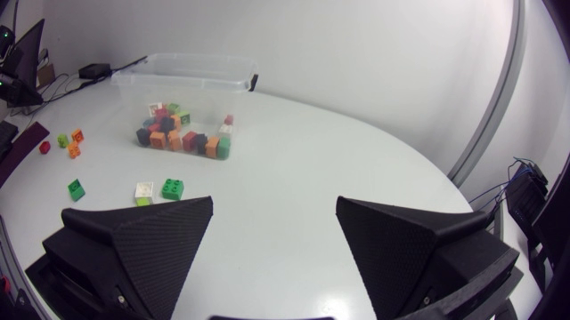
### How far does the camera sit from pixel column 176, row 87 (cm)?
29.3

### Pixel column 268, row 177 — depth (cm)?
39.9

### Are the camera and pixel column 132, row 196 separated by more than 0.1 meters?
yes

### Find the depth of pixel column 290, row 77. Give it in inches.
27.5

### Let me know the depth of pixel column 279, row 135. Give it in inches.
20.8

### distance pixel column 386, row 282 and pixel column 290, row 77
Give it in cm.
71.4

